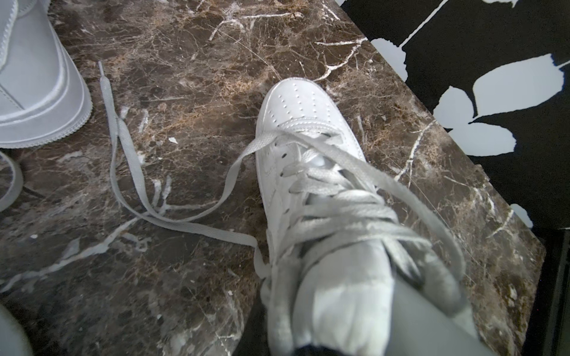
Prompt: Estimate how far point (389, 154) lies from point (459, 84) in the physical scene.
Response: 22 cm

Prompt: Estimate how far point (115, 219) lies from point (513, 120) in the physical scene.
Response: 54 cm

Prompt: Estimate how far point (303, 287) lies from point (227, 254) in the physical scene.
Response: 12 cm

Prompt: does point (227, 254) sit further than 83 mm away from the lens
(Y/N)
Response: Y

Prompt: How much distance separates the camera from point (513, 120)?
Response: 32 cm

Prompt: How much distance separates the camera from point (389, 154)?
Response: 27 cm

